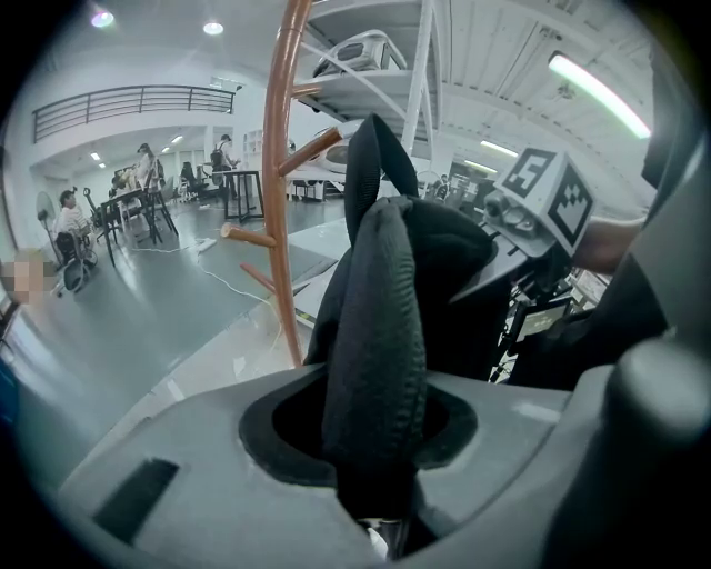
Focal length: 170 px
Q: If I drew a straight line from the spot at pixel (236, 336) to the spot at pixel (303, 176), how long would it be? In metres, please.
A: Roughly 0.91 m
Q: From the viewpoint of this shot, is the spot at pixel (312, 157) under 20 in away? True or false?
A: True
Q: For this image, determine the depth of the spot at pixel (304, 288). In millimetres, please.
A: Roughly 1327 mm
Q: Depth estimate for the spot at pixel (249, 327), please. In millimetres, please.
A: Roughly 898 mm
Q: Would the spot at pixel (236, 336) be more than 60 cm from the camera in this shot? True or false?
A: True
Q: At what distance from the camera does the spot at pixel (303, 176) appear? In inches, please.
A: Roughly 25 in
